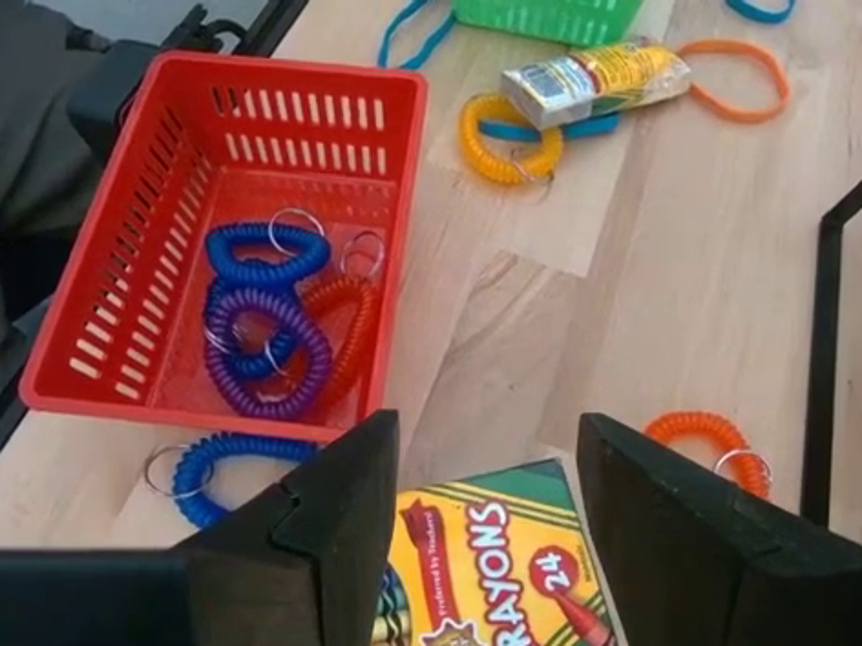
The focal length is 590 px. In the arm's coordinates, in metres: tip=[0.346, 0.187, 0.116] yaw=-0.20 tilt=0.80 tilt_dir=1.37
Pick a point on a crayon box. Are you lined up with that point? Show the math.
Crayon box: at (494, 566)
Going straight down, the gripper lands at: (473, 513)
Offset right in the picture ≈ 0.007 m
Offset up in the picture ≈ -0.017 m
Picture right, in the arm's axes = (cos(yaw), sin(yaw)) = (cos(-0.20), sin(-0.20)) = (0.980, -0.199)
Picture up, in the arm's axes = (-sin(yaw), cos(yaw)) = (0.199, 0.980)
Move = offset right × picture right + offset up × picture up = 0.007 × (0.980, -0.199) + (-0.017) × (0.199, 0.980) = (0.003, -0.018) m
Target = tip + move = (0.346, 0.187) + (0.003, -0.018) = (0.349, 0.169) m
Length of the move = √(0.003² + (-0.018)²) = 0.018 m
Lined up (within 0.02 m)? 0.018 < 0.02, so yes
